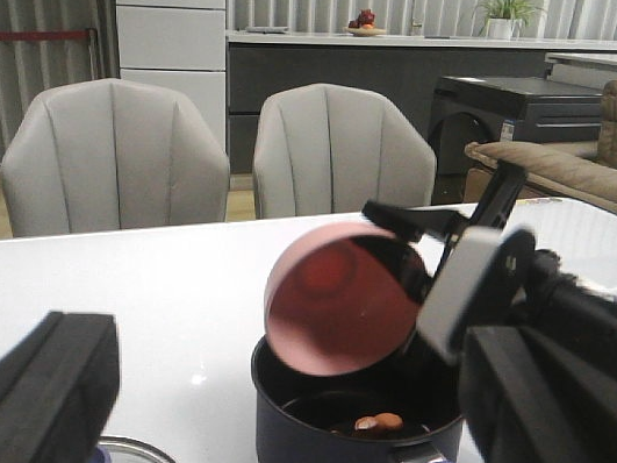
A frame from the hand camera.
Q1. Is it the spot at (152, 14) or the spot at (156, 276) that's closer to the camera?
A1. The spot at (156, 276)

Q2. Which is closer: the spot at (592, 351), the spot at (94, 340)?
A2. The spot at (94, 340)

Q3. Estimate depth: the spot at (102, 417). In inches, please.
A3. ~3.9 inches

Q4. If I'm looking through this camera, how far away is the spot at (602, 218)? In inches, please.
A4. ~42.2 inches

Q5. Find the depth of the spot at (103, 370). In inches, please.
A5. ~3.8 inches

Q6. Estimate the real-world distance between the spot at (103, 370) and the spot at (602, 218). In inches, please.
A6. ~44.6 inches

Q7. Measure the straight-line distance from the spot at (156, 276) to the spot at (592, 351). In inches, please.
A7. ~22.2 inches

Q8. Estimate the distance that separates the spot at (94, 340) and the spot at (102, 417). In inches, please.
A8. ~0.6 inches

